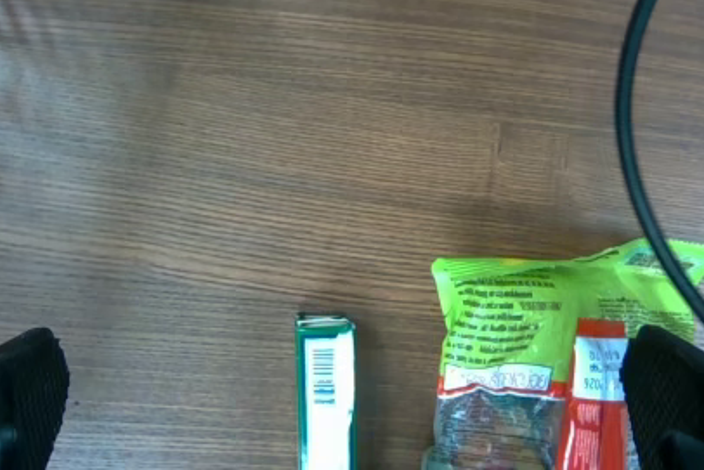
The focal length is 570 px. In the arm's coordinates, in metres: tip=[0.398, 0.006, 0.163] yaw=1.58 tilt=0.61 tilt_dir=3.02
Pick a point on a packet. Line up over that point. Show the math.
Packet: at (517, 304)
Where the gripper would land: (310, 282)
Gap right in the image ≈ 0.087 m
Gap up in the image ≈ -0.007 m
Image right, in the arm's axes = (cos(yaw), sin(yaw)) = (cos(1.58), sin(1.58)) = (-0.009, 1.000)
Image up, in the arm's axes = (-sin(yaw), cos(yaw)) = (-1.000, -0.009)
Move = gap right × image right + gap up × image up = 0.087 × (-0.009, 1.000) + (-0.007) × (-1.000, -0.009) = (0.006, 0.087) m
Goal = tip + move = (0.398, 0.006) + (0.006, 0.087) = (0.404, 0.093) m
Distance to move = √(0.006² + 0.087²) = 0.087 m
Lined up to begin with (within 0.02 m)? 0.087 ≥ 0.02, so no
